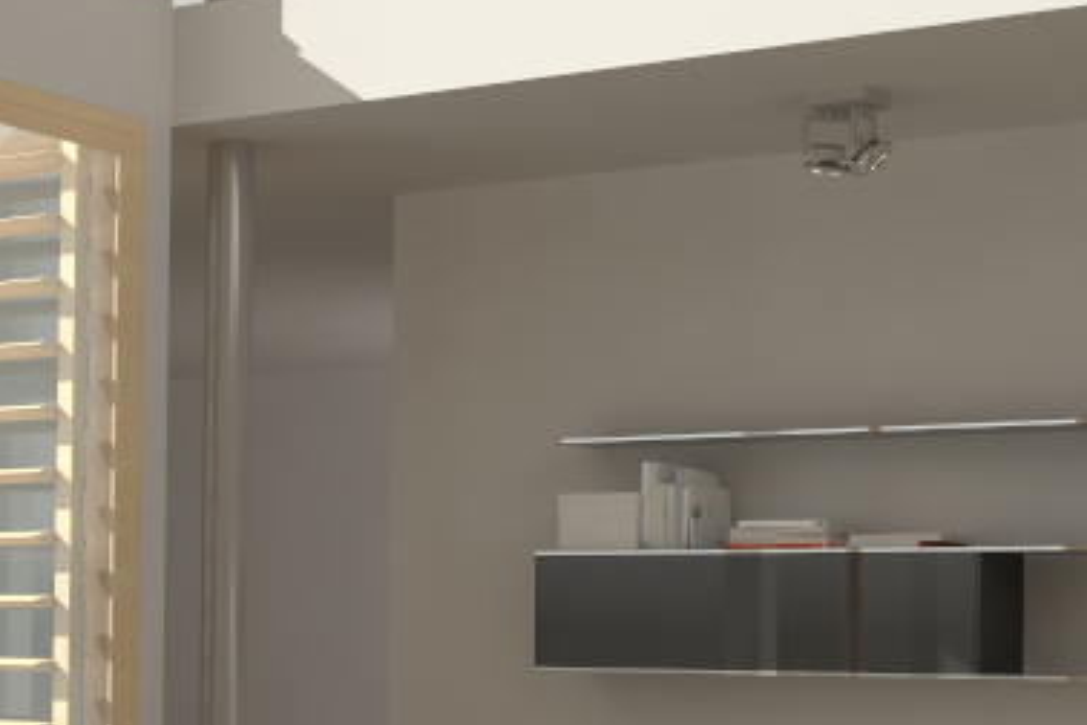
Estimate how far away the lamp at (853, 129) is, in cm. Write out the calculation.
Opposite edges: (803, 145), (892, 145)
Actual size ≈ 20.5 cm
Apparent size = 892 - 803 = 89 px
Focal length ≈ 2550 px
Distance = focal length · actual size / apparent size = 2550 · 20.5 / 89 = 587.4 cm
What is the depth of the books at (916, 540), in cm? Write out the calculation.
Opposite edges: (848, 541), (969, 541)
Actual size ≈ 29.5 cm
Apparent size = 969 - 848 = 121 px
Distance = focal length · actual size / apparent size = 2550 · 29.5 / 121 = 621.7 cm
